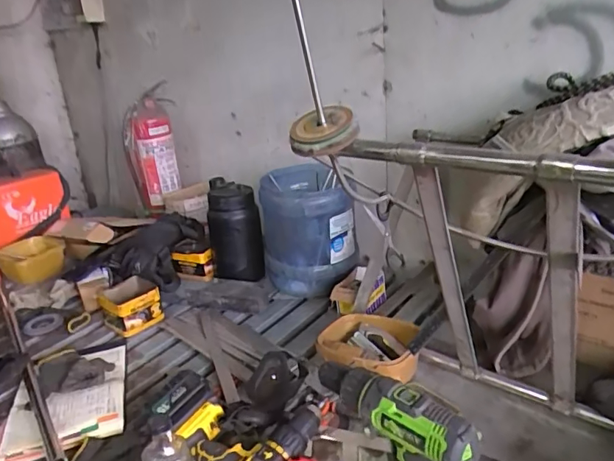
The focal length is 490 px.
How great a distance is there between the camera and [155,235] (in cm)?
137.2

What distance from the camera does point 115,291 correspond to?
4.025ft

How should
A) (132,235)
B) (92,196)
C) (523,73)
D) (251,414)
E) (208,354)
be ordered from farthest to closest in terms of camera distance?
(92,196)
(132,235)
(523,73)
(208,354)
(251,414)

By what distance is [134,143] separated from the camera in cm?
158.4

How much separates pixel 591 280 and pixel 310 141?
59.5cm

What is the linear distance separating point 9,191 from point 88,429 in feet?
3.598

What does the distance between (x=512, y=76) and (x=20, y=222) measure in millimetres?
1589

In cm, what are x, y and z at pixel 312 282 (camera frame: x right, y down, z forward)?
(1.4, 12.8, 120.5)

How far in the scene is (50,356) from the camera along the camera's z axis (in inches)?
42.84

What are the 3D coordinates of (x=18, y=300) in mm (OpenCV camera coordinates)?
(-771, 188, 1309)

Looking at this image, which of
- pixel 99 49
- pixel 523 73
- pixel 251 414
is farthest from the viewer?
pixel 99 49

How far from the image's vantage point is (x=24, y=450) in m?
0.840

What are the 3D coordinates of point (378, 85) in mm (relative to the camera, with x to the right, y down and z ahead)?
(189, -386, 1304)

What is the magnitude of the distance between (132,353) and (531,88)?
1040 mm

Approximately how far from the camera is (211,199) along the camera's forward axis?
1236mm

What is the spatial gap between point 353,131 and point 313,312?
2.241 ft

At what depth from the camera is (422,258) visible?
1324 millimetres

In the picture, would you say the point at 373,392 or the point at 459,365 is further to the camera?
the point at 459,365

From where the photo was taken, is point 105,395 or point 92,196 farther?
point 92,196

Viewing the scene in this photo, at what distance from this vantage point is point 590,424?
2.590 feet

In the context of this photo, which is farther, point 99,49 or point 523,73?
point 99,49

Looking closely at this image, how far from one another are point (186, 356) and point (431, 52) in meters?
0.843

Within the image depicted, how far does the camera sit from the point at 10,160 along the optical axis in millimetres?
1794
